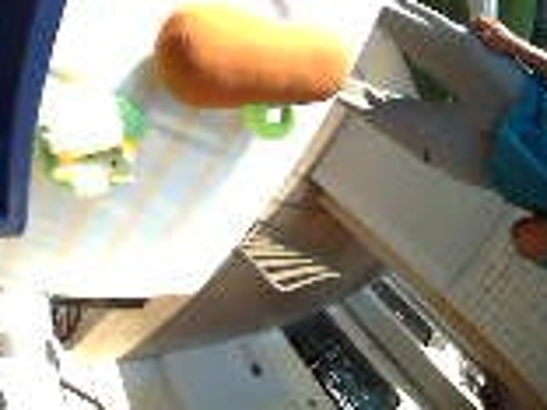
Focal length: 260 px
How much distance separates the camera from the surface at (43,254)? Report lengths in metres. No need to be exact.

It's roughly 0.26 m from the lens.

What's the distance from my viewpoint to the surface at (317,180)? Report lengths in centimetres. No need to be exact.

Somewhere near 194 cm.

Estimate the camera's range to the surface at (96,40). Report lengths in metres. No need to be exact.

Somewhere near 0.15 m.

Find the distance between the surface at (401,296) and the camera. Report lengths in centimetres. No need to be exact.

I'd estimate 688 cm.

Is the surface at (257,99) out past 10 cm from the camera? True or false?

True

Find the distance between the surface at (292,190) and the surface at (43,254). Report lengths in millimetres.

It comes to 1739 mm.

